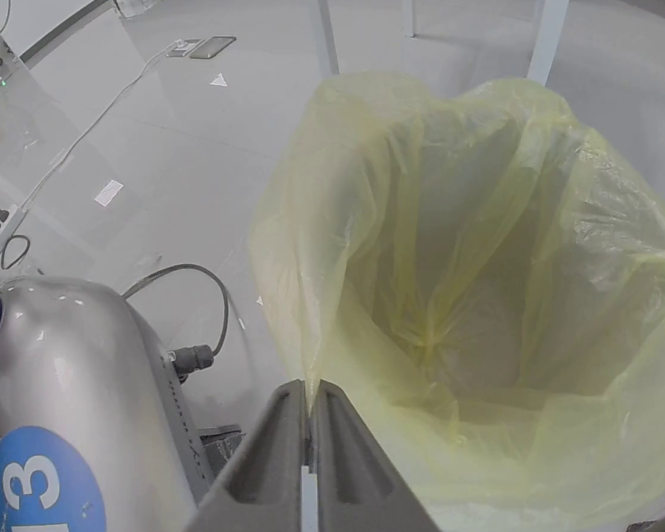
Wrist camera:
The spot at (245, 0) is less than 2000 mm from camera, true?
yep
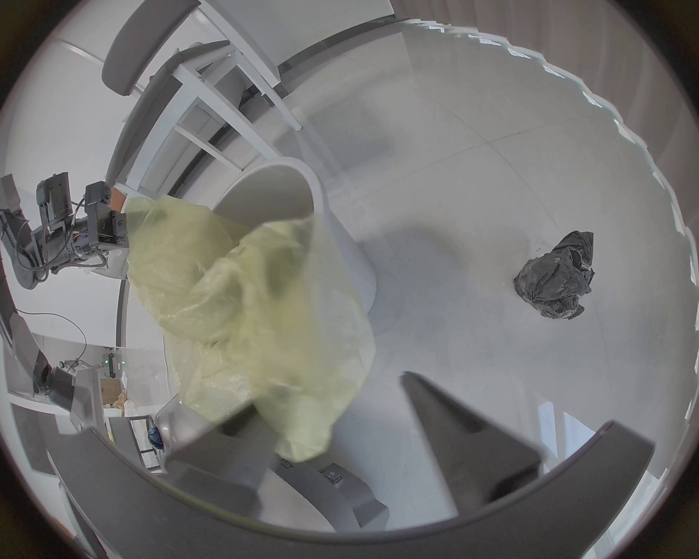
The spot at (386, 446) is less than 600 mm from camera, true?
yep
